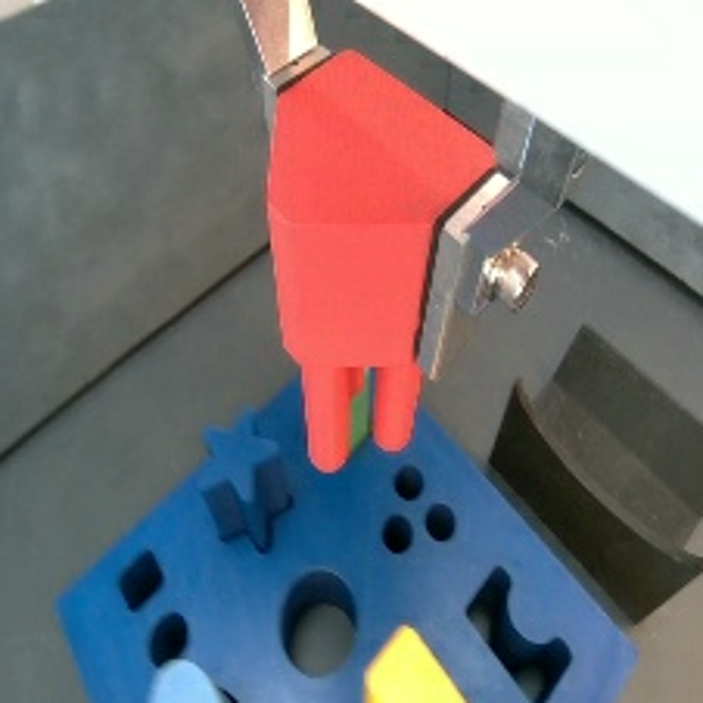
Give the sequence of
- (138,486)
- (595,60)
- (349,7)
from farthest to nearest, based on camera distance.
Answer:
(349,7) → (138,486) → (595,60)

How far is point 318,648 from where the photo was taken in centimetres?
29.5

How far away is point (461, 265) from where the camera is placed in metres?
0.110

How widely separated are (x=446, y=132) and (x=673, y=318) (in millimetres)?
386

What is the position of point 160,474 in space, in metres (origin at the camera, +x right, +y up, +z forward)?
(-0.144, -0.069, 0.359)

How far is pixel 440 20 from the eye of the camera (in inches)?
3.22

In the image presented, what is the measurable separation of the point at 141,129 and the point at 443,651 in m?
0.375

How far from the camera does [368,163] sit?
122mm

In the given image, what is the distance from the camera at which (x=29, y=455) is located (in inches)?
14.51

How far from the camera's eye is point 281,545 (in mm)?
282

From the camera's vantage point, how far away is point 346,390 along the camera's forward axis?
0.550ft

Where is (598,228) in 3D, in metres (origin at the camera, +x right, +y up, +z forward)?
(0.237, 0.088, 0.476)

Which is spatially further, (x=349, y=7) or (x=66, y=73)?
(x=349, y=7)

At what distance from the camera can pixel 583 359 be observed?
1.226ft

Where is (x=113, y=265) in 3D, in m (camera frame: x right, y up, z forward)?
(-0.198, 0.053, 0.398)

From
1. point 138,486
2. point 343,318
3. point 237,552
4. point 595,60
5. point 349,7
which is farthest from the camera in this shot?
point 349,7

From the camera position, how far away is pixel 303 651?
11.57 inches

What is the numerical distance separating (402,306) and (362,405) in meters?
0.170

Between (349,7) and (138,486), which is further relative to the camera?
(349,7)

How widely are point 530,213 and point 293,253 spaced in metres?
0.053

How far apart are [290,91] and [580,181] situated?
419 millimetres

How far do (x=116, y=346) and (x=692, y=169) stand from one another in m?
0.415
